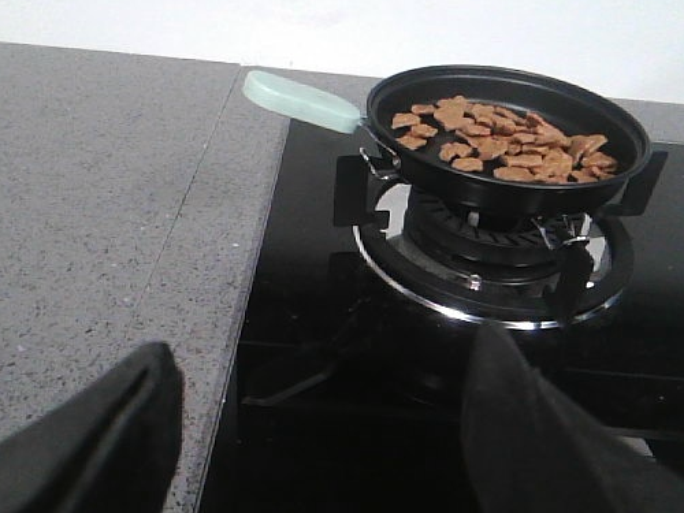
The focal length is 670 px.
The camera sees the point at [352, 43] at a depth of 64.6 cm.
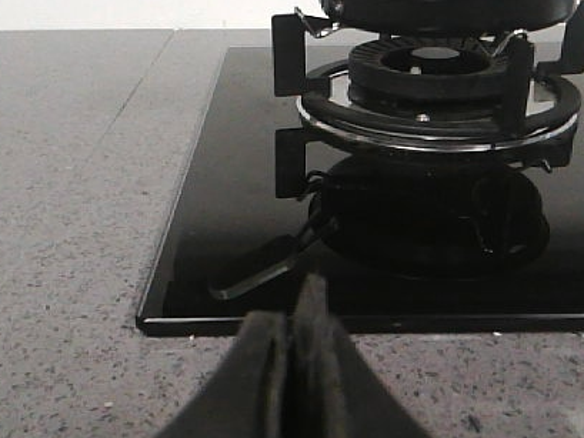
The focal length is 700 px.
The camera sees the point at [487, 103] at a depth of 39.9 cm.
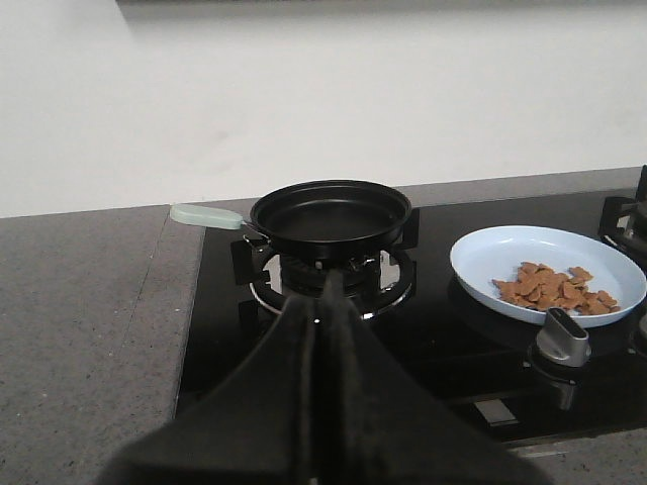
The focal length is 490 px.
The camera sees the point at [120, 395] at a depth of 40.1 cm.
